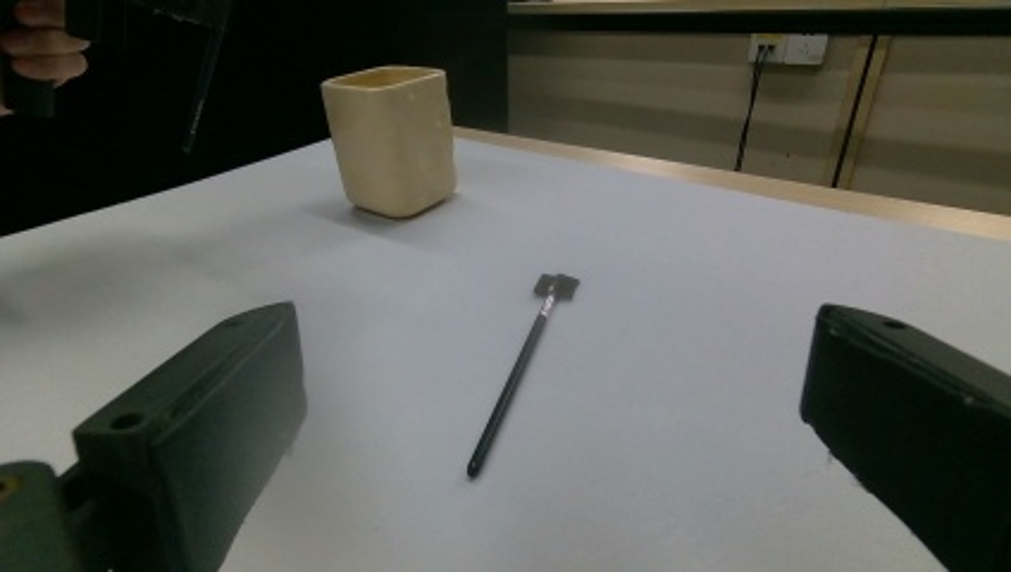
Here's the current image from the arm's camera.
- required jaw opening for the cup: 10.0cm
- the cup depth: 40.2cm
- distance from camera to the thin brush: 26.9cm
